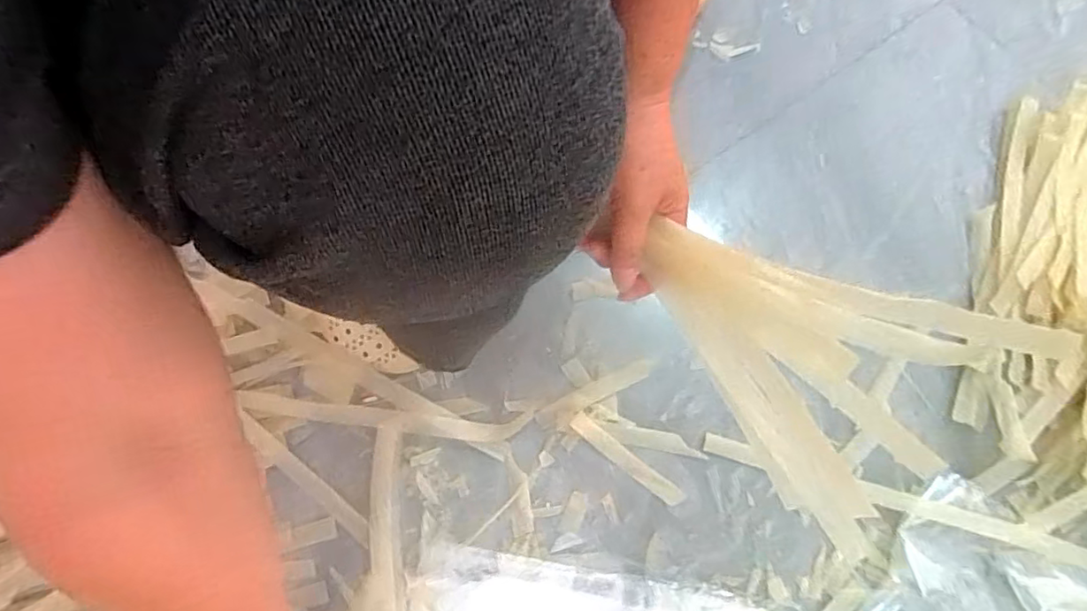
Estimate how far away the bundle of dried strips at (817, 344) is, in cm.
37.5
